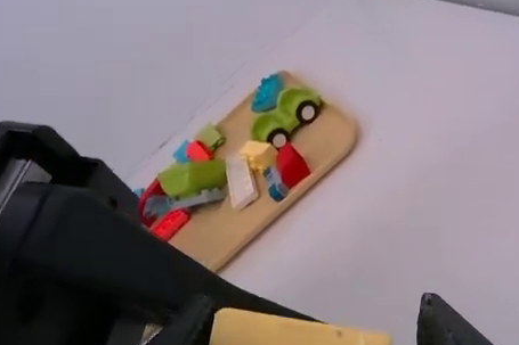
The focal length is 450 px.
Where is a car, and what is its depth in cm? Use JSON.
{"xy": [299, 105], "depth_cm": 53.9}
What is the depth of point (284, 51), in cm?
74.8
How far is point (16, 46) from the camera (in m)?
0.640
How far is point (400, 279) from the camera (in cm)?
33.7
